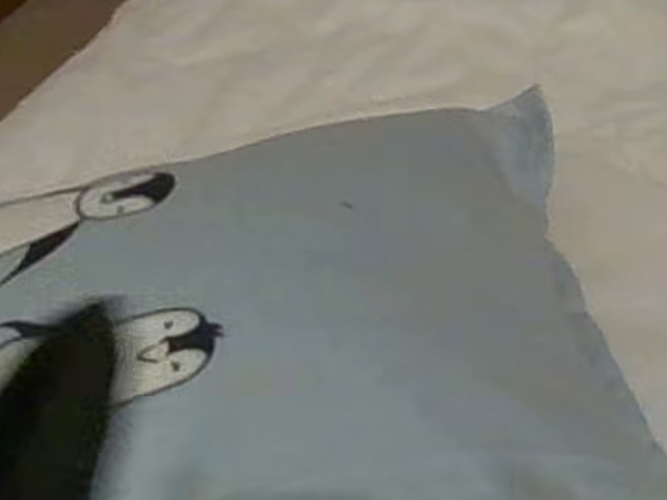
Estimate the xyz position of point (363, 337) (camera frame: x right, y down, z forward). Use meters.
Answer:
(0.011, 0.032, 0.389)

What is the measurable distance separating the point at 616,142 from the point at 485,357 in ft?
1.31

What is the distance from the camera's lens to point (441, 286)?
1.383 feet

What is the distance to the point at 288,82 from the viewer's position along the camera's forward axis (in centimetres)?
80.6

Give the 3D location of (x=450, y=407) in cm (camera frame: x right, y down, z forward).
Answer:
(3.9, 5.3, 36.4)

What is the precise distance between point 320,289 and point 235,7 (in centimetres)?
53.0

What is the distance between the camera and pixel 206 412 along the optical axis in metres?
0.36

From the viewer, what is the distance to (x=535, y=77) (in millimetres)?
808

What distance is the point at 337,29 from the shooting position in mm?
862

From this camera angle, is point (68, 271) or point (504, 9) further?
point (504, 9)

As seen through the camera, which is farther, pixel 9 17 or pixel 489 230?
pixel 9 17

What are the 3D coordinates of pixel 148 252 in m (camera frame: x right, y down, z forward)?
(-0.073, 0.002, 0.446)

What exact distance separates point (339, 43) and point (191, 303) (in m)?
0.47

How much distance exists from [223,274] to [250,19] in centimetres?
49.3

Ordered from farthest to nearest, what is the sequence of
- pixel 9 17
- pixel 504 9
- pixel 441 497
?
pixel 9 17 → pixel 504 9 → pixel 441 497

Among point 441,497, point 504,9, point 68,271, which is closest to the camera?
point 441,497

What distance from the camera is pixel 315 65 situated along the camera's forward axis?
32.38 inches

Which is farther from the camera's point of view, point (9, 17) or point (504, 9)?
point (9, 17)

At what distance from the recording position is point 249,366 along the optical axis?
1.242ft

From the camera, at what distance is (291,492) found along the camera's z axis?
33.1cm

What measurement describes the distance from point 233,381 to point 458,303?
0.311ft

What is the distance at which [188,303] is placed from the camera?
1.351 ft

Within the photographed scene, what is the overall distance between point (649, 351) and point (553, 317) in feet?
0.60
